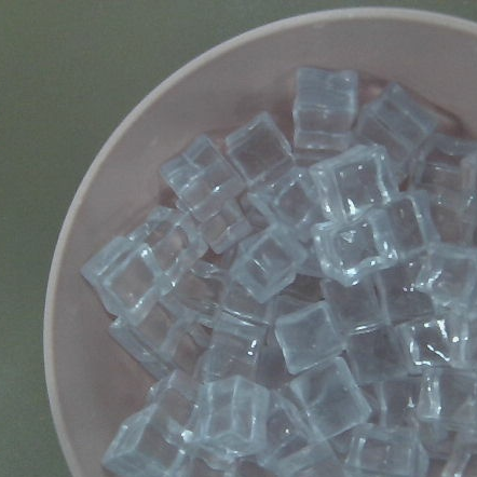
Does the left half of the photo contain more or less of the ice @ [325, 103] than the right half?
less
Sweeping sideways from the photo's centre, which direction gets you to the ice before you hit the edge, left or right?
right
